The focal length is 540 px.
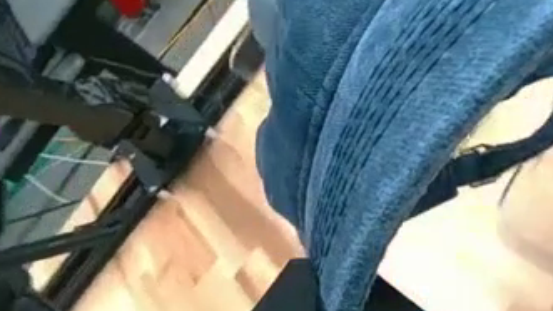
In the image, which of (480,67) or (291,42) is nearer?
(480,67)

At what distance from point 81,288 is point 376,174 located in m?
0.766

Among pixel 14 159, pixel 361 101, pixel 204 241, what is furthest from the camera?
pixel 14 159

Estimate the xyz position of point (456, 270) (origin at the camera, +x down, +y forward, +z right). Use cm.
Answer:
(9.0, 41.7, 14.1)

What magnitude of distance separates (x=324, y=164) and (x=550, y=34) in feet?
0.136

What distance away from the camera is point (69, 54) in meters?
1.048

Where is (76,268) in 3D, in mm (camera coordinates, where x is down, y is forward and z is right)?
(164, 776, -291)

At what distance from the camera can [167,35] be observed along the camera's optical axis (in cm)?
325.5

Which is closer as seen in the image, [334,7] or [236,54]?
[334,7]

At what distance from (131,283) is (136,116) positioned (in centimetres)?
21.7

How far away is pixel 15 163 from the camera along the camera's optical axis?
1108 mm

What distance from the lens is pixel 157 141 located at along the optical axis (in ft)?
2.382

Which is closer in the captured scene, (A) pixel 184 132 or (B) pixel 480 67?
(B) pixel 480 67

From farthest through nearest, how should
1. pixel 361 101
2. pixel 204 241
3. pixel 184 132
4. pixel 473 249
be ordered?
pixel 184 132
pixel 204 241
pixel 473 249
pixel 361 101

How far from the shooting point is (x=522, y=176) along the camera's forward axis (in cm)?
42.0

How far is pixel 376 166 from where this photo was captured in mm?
84

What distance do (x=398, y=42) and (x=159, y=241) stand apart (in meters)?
0.650

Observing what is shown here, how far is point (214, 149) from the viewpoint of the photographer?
72.3 cm

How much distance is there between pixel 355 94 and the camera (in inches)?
3.69

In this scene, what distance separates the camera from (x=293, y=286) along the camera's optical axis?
8.9cm

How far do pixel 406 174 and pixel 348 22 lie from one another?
0.040 metres

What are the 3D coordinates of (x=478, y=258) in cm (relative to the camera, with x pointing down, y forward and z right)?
(7.9, 41.0, 15.5)

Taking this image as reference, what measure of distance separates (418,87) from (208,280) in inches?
21.60
